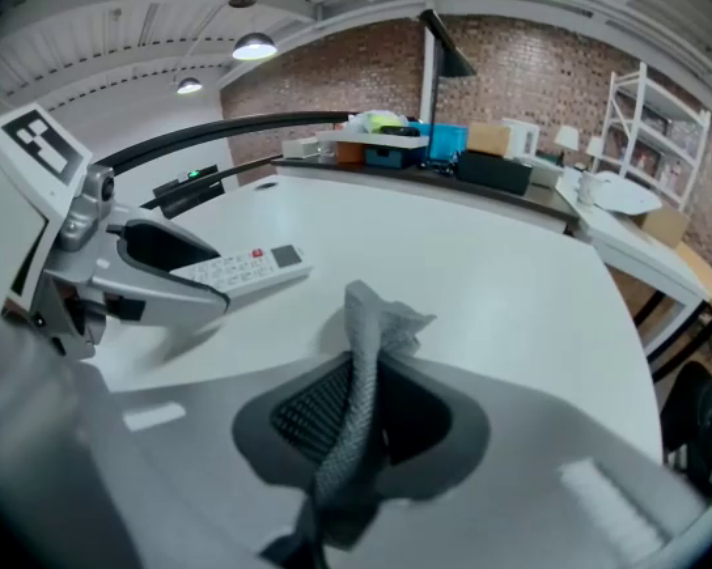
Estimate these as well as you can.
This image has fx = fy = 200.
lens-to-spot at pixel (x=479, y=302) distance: 16 centimetres
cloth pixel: (x=371, y=339)
